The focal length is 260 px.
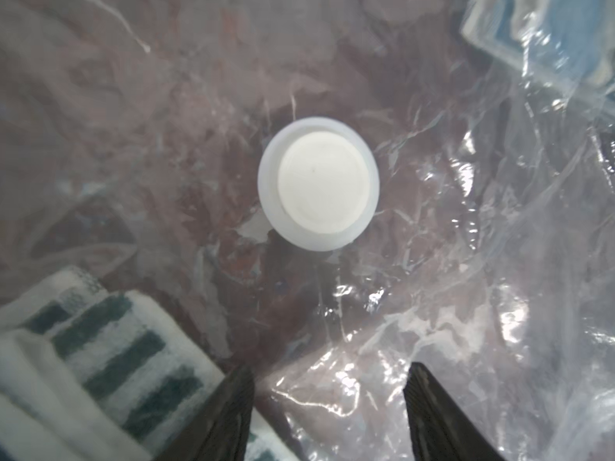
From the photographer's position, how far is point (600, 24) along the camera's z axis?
128mm

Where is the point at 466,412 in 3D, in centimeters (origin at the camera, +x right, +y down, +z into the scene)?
(9.4, 10.0, 14.7)

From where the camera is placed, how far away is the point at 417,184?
0.139m

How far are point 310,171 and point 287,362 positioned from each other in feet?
0.277

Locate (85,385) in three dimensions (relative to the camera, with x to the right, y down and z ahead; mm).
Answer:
(-83, 55, 106)

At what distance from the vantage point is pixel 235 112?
118mm

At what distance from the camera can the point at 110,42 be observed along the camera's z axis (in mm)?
107

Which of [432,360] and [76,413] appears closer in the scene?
[76,413]

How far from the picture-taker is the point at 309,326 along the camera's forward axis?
0.126m

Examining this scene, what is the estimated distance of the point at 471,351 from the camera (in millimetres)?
148

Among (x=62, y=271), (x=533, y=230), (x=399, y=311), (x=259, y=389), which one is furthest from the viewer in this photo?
(x=533, y=230)

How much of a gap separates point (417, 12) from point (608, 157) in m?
0.180

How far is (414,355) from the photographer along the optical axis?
0.455ft

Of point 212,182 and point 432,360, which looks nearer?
point 212,182

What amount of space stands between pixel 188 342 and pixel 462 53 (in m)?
0.200

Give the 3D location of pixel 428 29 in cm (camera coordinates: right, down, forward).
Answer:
(6.8, -10.5, 13.9)

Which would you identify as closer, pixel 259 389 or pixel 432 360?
pixel 259 389

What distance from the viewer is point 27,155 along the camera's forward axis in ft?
0.335

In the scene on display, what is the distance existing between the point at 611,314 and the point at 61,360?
327 millimetres

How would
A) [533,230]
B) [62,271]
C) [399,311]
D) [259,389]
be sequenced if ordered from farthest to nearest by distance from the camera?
[533,230]
[399,311]
[62,271]
[259,389]

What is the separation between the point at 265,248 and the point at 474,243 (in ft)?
0.397

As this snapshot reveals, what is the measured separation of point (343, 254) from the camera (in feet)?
0.425

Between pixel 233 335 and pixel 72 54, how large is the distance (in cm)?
11.9
